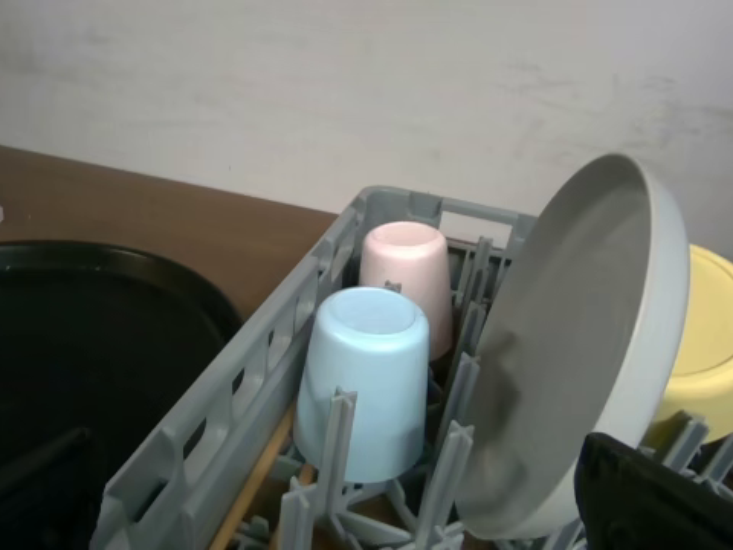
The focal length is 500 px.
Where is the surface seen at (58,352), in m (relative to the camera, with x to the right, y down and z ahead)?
(-0.223, 0.056, 0.344)

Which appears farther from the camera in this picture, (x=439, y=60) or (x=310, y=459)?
(x=439, y=60)

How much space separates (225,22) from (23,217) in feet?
1.053

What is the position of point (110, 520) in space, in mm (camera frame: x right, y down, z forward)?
(-81, 77, 151)

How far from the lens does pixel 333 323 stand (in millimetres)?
237

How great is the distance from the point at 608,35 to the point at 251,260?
0.421 meters

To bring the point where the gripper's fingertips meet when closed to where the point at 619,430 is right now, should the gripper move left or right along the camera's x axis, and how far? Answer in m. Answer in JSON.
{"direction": "right", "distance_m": 0.085}

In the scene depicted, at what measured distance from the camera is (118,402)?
1.019 ft

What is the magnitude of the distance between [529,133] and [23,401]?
52.7cm

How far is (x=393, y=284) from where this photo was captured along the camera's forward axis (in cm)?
32.1

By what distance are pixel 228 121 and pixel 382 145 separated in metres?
0.204

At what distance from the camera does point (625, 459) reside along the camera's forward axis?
8.3cm

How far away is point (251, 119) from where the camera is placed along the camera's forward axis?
0.620 metres

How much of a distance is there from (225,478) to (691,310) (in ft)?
0.802

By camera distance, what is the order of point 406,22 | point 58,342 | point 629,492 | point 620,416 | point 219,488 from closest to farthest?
point 629,492, point 620,416, point 219,488, point 58,342, point 406,22

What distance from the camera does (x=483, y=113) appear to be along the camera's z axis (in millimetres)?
557

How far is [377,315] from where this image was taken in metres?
0.247

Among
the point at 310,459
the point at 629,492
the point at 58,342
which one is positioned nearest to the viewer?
the point at 629,492

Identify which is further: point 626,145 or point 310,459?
point 626,145

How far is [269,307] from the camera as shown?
25.7 cm

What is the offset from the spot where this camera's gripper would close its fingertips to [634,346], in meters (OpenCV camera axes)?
(0.089, -0.012, 0.065)

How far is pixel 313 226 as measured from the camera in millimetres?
604

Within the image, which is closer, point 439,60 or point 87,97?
point 439,60

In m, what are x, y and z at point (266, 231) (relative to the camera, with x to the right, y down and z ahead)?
(-0.117, -0.051, 0.574)

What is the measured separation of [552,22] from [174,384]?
1.603 ft

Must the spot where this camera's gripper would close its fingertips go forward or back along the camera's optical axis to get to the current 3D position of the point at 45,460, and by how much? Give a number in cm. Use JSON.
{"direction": "back", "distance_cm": 2.0}

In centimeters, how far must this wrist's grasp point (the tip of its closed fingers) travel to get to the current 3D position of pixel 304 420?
17.2
